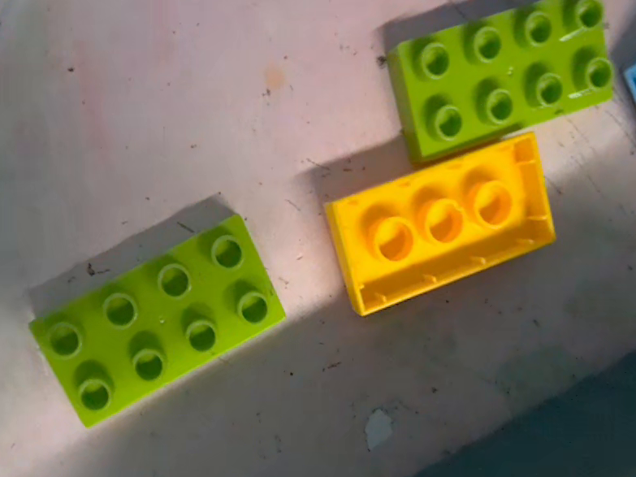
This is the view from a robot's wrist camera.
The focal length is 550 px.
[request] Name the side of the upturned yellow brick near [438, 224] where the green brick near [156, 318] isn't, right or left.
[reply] right
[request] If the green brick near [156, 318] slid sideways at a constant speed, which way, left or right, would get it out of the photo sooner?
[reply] left
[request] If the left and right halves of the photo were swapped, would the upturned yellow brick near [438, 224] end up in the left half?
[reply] yes
